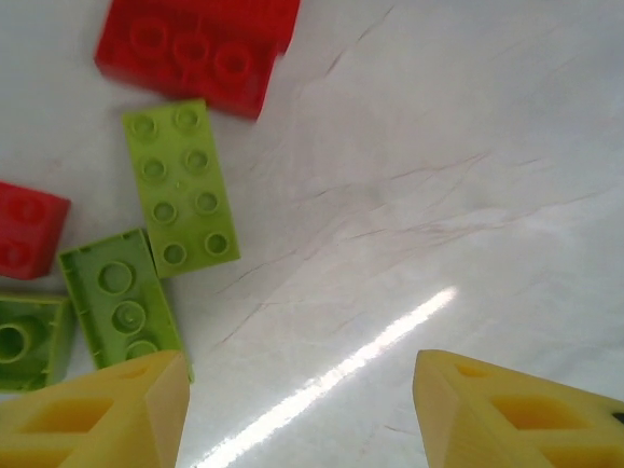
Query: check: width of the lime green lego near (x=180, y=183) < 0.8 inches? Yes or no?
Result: no
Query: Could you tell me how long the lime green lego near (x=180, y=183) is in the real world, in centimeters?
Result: That's around 6.2 centimeters.
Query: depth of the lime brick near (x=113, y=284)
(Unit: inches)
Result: The depth is 6.3 inches.
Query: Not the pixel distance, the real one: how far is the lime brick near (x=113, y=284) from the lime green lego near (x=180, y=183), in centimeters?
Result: About 4.6 centimeters.
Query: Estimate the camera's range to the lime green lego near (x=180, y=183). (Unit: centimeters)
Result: Roughly 16.0 centimeters.
